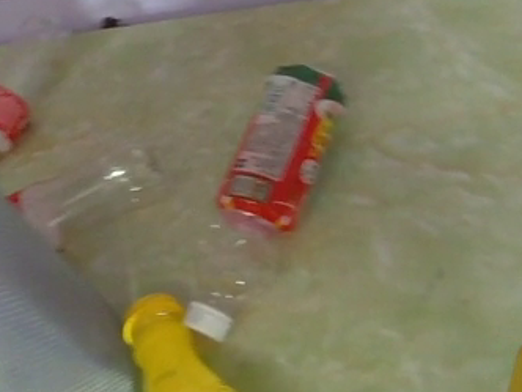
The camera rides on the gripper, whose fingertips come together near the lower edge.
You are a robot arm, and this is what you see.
Lateral offset, tool tip to the red-labelled bottle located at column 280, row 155 (cm)? Use a full sentence.
Answer:
Laterally, the red-labelled bottle lies away from the gripper tips by 6.1 cm to the right.
Please estimate how far the red-labelled bottle lies ahead of the gripper tips along its pointing axis. Use cm. Use a full sentence.
Answer:
The red-labelled bottle lies ahead of the gripper tips, along the gripper axis, by 32.1 cm.
